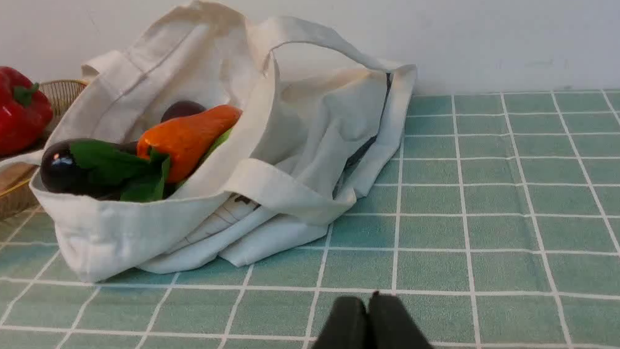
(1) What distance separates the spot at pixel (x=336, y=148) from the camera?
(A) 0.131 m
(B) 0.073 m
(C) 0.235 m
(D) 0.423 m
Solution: (D) 0.423 m
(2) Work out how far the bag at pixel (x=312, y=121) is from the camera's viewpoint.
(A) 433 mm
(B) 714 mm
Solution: (A) 433 mm
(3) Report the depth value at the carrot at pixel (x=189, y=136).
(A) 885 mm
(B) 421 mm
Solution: (B) 421 mm
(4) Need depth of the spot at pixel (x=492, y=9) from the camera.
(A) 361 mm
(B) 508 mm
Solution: (B) 508 mm
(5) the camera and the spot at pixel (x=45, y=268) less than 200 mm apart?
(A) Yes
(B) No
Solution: (B) No
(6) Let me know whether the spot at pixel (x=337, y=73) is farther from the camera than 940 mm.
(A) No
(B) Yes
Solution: (A) No
